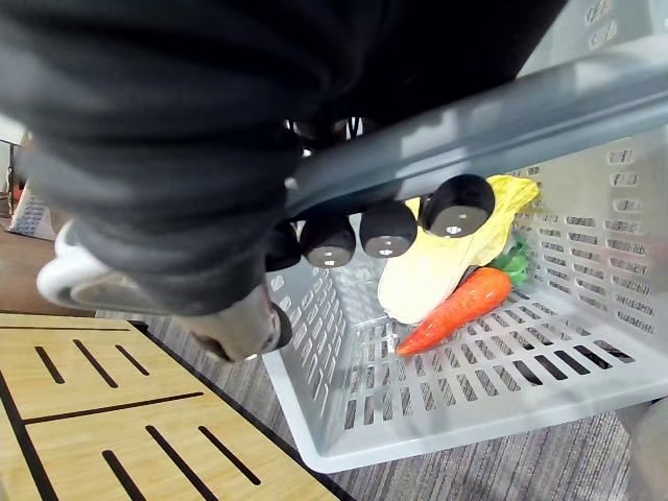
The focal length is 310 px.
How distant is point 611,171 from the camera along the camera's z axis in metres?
0.208

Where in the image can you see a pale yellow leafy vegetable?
[438,262]

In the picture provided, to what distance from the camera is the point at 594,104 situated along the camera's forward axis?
0.225 feet

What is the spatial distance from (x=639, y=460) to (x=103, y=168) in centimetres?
34.8

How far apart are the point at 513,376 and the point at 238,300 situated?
0.852 feet

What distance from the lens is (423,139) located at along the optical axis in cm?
7.8

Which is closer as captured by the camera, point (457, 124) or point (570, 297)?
point (457, 124)

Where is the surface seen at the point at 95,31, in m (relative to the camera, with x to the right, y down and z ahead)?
(-0.026, -0.026, 0.035)

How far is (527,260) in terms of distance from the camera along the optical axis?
330mm

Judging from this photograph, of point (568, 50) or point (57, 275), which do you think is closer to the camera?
point (57, 275)

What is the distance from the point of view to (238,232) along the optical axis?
59 mm

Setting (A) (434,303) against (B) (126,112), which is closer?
(B) (126,112)

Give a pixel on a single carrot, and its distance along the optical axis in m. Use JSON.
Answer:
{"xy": [459, 307], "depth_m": 0.318}

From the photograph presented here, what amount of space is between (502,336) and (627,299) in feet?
0.317

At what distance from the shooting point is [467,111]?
7.3cm

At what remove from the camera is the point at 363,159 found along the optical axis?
0.084 meters

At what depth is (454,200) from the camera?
0.088 m

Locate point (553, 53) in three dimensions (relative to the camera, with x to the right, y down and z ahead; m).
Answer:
(0.153, -0.141, 0.210)

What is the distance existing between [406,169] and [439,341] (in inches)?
10.45
